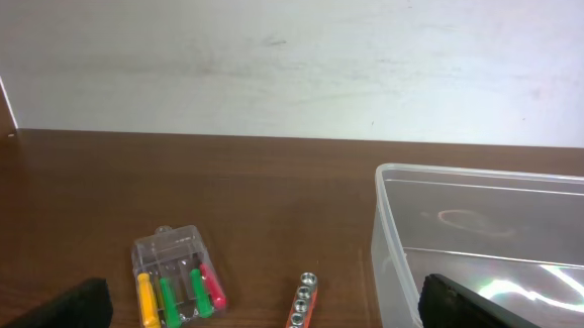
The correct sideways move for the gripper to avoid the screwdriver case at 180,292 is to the right.
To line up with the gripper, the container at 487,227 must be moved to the left in this image.
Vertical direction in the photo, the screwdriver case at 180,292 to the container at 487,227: up.
